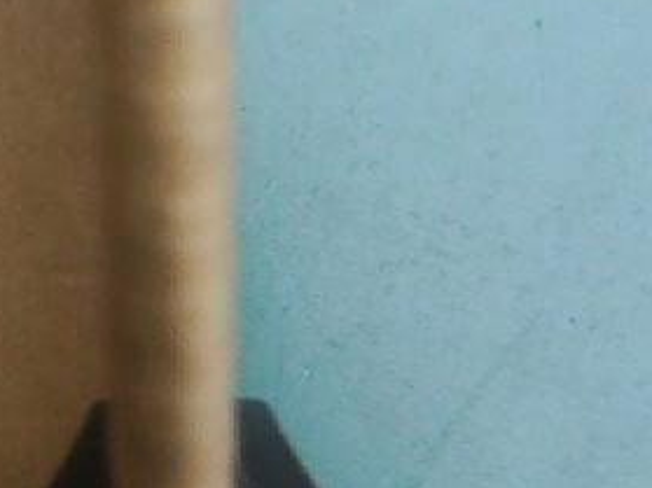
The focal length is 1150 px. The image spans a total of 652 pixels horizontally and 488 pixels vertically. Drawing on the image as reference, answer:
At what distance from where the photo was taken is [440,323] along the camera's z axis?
1.124 ft

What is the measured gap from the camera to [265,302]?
1.111 feet

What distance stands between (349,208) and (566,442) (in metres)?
0.09

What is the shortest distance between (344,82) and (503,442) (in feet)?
0.37

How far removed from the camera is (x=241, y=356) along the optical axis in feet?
1.10

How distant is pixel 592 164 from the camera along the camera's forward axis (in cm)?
35.3

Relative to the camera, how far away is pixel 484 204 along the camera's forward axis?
0.35m

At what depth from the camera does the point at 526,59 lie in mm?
356

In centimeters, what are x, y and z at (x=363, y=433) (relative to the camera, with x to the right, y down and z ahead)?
(1.0, 5.4, 33.6)

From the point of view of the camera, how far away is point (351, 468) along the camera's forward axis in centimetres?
33.5

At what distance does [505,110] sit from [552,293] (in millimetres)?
55

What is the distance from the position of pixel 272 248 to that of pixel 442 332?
0.178 ft

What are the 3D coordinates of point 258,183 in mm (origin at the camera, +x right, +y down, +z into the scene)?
(-20, -18, 343)

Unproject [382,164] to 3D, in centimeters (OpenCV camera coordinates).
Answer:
(1.6, -2.4, 34.7)

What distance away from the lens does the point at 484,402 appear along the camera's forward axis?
0.34 m

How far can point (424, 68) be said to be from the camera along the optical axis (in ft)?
1.16
